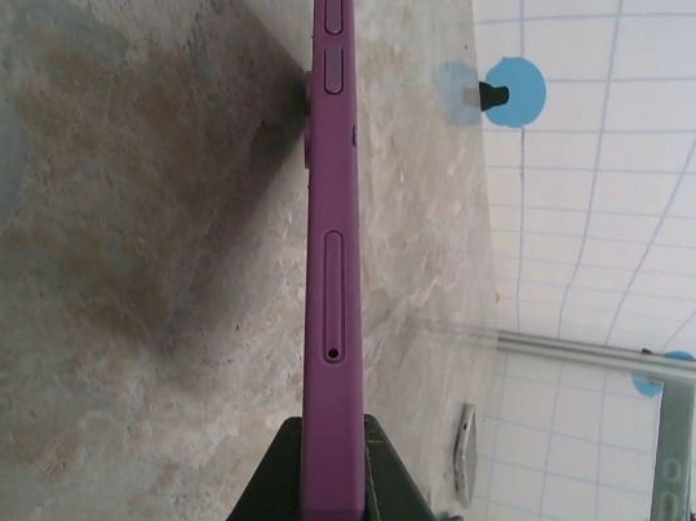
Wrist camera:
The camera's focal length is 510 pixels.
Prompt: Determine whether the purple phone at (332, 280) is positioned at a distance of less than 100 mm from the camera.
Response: yes

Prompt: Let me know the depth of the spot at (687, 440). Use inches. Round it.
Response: It's 8 in away.

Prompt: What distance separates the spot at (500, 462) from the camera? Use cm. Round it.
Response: 94 cm, roughly.

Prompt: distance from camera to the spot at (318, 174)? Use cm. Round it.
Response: The camera is 9 cm from the spot at (318, 174).

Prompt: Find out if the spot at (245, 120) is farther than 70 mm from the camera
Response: yes

